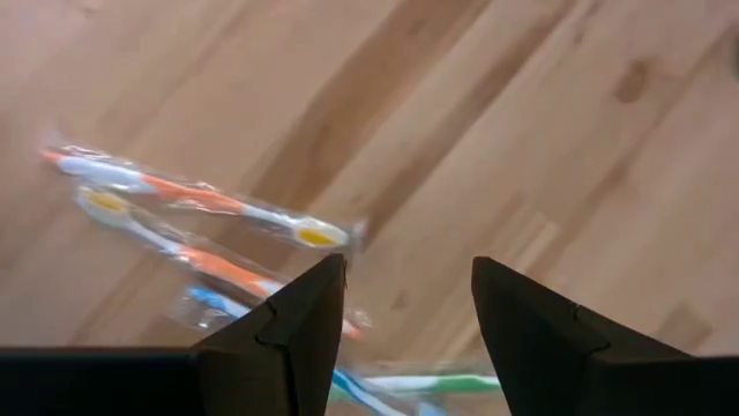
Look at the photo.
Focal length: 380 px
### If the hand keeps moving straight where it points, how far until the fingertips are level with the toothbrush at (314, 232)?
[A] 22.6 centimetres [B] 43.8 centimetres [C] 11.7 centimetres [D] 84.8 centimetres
[C]

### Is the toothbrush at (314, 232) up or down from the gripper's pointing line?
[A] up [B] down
[B]

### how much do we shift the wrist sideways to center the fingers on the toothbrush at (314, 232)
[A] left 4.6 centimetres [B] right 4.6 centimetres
[A]

